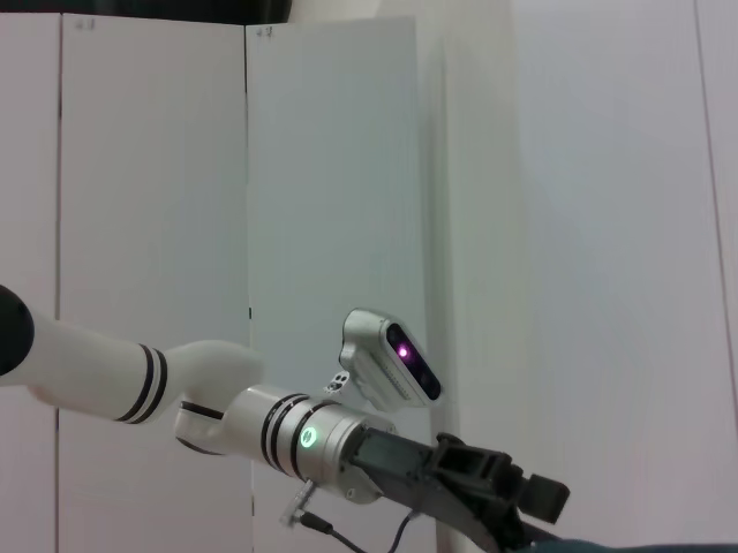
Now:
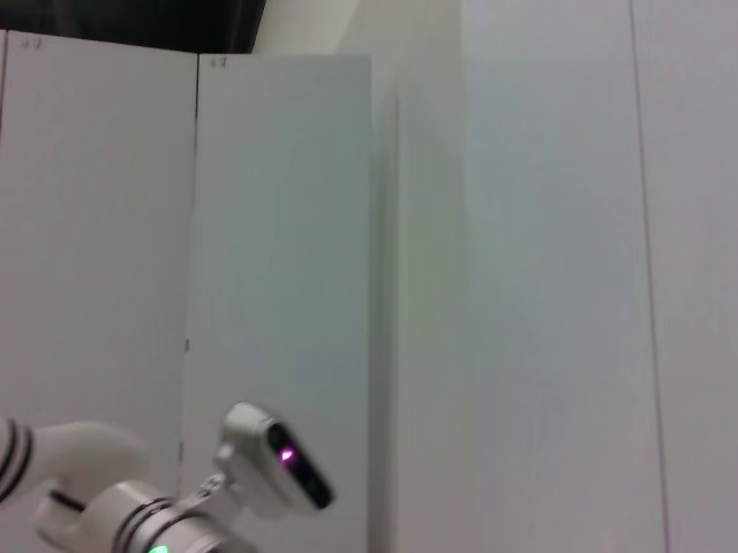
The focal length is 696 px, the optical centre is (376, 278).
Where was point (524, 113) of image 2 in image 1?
[579, 62]
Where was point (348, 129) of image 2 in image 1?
[395, 91]
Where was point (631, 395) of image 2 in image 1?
[698, 333]
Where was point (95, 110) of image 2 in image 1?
[149, 85]
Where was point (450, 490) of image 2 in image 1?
[512, 438]
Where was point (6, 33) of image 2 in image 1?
[60, 16]
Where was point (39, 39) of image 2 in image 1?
[93, 20]
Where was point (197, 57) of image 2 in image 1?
[244, 28]
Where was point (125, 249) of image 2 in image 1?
[185, 220]
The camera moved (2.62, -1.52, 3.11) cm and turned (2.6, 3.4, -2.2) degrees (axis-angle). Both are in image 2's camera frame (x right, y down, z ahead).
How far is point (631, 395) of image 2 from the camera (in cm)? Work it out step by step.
Same point in image 1: (698, 333)
Lens distortion: small
With the camera's turn undone = (698, 333) rotated by (-2.6, -3.4, 2.2) degrees = (648, 374)
Disparity in y = 374 - 395 = -21 px
Pixels from centre = 374 - 278 = 96 px
Depth = (focal length * move down - pixels from centre * move ahead) / disparity = (696 * (-1.52) - 96 * 3.11) / (-21) = (-1057.92 - 298.56) / (-21) = -1356.48 / (-21) = 64.6 cm
